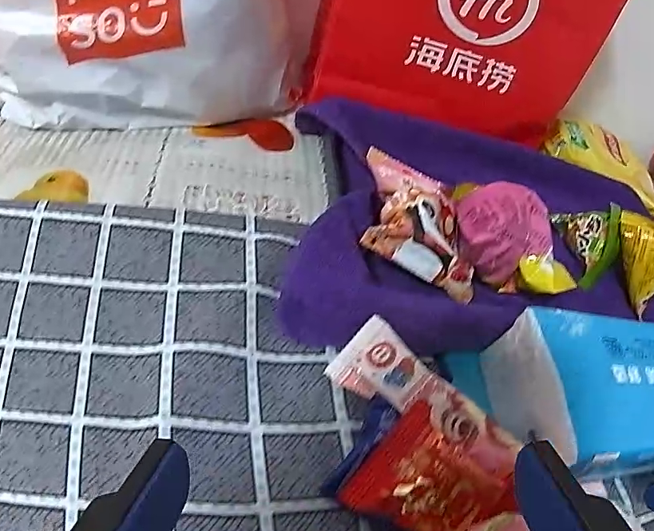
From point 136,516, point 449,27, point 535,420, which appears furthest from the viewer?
point 449,27

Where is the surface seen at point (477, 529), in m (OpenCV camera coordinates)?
(0.060, 0.106, 0.172)

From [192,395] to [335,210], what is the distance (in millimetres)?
124

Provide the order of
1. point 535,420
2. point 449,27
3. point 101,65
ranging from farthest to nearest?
point 449,27
point 101,65
point 535,420

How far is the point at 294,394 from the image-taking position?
0.234 meters

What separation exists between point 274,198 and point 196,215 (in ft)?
0.212

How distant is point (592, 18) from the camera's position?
0.332m

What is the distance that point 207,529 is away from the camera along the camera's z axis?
0.176 metres

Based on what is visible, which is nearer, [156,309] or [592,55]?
[156,309]

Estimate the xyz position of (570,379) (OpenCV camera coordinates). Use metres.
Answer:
(0.115, 0.052, 0.207)

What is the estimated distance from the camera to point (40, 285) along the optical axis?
0.230 meters

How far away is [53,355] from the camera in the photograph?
0.210 metres

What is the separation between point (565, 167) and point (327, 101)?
0.238 metres

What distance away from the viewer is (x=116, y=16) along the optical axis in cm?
27.7

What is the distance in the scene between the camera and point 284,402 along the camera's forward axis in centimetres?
23.0

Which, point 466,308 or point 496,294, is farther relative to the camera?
point 496,294

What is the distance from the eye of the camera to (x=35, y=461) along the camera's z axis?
173 mm

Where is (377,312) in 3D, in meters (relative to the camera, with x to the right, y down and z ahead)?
(0.025, 0.023, 0.243)

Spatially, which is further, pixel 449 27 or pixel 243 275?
pixel 449 27

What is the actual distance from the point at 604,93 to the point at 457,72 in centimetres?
26.8

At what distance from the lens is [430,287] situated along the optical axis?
27.8 cm

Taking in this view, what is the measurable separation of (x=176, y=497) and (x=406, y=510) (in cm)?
11.2

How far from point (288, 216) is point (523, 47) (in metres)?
0.243
